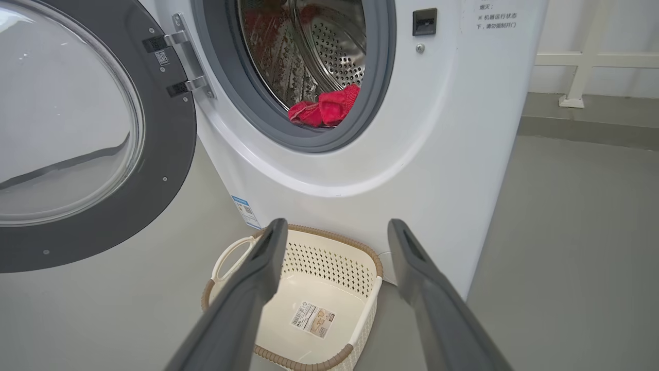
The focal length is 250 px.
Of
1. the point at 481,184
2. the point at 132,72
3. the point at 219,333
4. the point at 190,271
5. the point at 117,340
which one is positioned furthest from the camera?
the point at 190,271

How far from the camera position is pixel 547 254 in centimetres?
56.0

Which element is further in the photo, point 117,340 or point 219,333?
point 117,340

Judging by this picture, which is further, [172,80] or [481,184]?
[172,80]

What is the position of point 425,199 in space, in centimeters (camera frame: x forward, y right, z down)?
(35.5, 13.6, -1.1)

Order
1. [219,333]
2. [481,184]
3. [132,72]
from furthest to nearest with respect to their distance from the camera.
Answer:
[132,72]
[481,184]
[219,333]

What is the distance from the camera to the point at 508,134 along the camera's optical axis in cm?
25.1

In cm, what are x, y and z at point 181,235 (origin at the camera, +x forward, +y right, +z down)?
(86.3, -50.6, 9.6)

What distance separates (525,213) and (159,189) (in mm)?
880

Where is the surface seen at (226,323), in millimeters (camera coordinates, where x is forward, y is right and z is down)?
(63, -25, 29)

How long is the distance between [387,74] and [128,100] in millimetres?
414

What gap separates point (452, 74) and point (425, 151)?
0.090m

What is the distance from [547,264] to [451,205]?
0.398 m

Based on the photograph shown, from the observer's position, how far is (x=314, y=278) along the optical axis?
61.8 cm

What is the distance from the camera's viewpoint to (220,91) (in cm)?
48.9

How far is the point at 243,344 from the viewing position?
63 millimetres

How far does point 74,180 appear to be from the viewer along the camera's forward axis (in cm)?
42.1

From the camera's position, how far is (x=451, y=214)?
34.7cm

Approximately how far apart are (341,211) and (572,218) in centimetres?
61.9

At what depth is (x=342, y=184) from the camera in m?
0.455

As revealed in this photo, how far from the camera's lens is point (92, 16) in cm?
34.3

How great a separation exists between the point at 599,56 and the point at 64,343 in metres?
1.848

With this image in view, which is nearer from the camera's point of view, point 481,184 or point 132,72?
point 481,184
